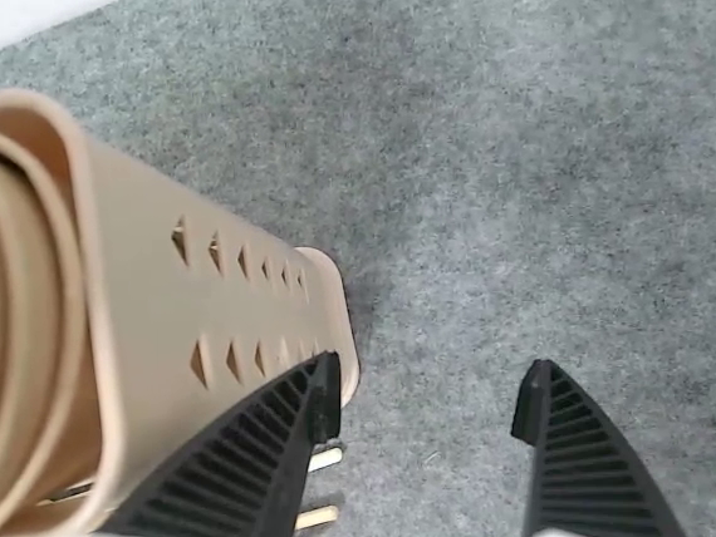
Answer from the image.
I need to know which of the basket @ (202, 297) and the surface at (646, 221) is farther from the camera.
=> the surface at (646, 221)
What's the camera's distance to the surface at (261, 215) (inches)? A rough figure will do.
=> 10 inches
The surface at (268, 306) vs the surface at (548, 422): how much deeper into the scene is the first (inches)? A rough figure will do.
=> 2 inches
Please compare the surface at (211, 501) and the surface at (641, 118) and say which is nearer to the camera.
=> the surface at (211, 501)
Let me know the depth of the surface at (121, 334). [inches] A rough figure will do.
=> 4 inches
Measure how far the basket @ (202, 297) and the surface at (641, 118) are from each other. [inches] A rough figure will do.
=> 7 inches
